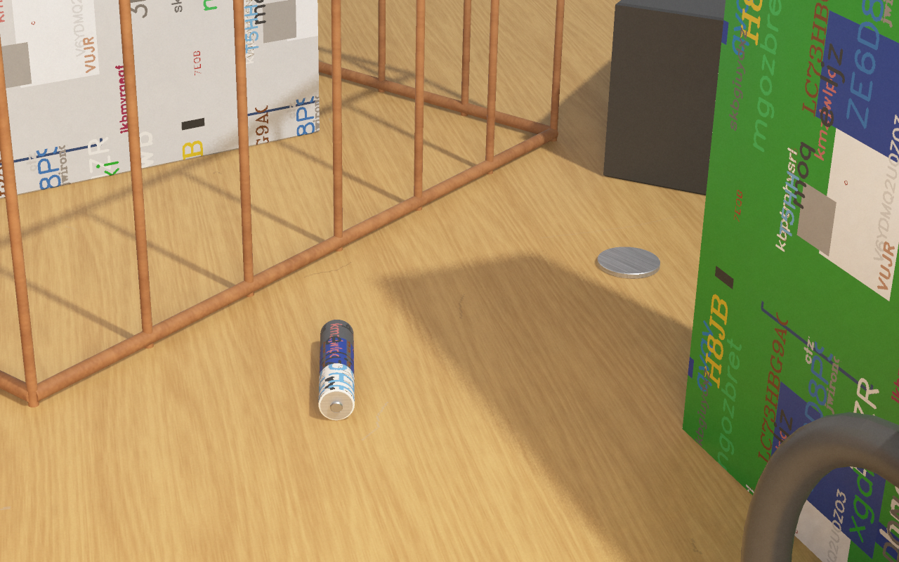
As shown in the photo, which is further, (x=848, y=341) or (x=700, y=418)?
(x=700, y=418)

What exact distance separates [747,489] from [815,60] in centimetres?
12.5

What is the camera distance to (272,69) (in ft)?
2.14

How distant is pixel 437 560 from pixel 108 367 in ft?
0.46

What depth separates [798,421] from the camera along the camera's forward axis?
16.29 inches

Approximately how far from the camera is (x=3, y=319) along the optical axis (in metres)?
0.52

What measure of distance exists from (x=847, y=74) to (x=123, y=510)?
8.52 inches

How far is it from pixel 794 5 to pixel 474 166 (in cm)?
25.9

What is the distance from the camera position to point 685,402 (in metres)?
0.47

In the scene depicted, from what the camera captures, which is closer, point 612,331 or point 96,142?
point 612,331

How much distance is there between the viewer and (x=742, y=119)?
41.5 centimetres

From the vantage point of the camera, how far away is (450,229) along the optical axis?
0.59 metres

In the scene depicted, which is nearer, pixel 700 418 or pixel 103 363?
pixel 700 418

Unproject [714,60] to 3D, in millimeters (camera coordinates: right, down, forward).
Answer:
(99, -82, 603)

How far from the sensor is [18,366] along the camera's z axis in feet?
1.63

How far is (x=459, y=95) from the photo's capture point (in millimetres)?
723

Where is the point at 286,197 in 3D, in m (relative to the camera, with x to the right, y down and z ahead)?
(-0.062, -0.032, 0.617)
